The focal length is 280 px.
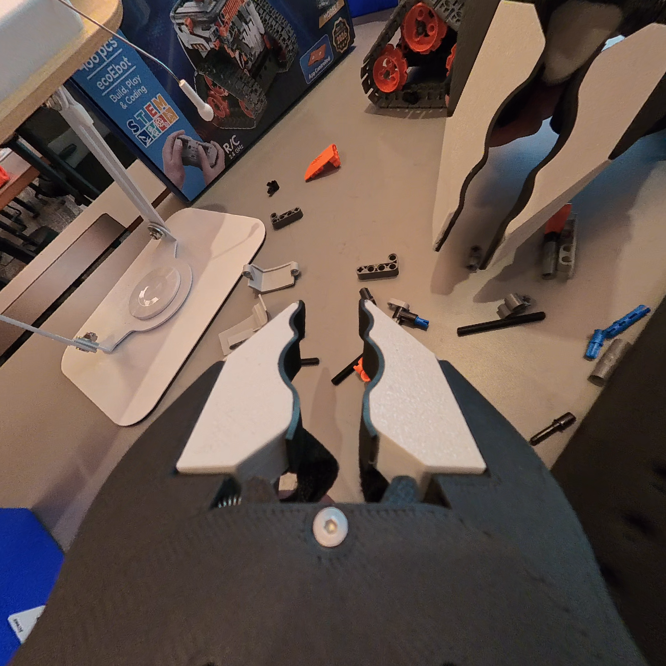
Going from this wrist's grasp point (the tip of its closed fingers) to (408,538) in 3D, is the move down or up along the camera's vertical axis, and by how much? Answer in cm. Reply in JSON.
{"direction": "down", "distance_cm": 5.1}

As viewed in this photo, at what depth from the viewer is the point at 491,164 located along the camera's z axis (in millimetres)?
222

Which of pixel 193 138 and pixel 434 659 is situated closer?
pixel 434 659

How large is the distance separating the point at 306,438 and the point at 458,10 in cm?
34.0

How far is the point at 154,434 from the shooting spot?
0.228 feet

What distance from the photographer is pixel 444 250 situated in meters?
0.204

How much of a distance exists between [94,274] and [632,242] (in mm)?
519

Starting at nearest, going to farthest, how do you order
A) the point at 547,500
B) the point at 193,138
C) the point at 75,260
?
the point at 547,500, the point at 193,138, the point at 75,260

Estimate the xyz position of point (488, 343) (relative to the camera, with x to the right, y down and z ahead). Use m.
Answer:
(0.093, 0.007, 0.167)

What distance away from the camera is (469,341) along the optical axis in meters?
0.171

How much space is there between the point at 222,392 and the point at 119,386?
235 millimetres

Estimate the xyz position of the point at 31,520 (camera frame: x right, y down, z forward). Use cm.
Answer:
(-23.3, 14.5, 21.6)

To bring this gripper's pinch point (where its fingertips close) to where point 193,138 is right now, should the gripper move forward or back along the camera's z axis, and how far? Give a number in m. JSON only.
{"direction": "forward", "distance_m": 0.164}

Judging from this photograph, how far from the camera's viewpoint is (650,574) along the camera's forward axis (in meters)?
0.095

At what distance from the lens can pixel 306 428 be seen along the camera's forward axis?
0.182m

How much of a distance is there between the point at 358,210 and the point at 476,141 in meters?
0.126

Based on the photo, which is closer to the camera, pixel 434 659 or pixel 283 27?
pixel 434 659

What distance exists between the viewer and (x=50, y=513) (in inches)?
8.66

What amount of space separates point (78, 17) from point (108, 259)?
25.4 cm

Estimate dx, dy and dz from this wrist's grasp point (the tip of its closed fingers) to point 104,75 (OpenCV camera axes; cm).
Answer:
(-20.5, -21.5, 9.9)

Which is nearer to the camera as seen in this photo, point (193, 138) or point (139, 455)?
point (139, 455)

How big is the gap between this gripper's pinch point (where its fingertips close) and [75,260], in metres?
0.443

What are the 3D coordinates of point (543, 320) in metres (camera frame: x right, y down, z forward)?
(0.122, -0.007, 0.162)

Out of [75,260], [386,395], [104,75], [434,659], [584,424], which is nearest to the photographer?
[434,659]

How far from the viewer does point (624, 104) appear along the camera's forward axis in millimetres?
111

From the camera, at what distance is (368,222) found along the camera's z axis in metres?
0.240

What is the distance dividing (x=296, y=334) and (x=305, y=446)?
9.3cm
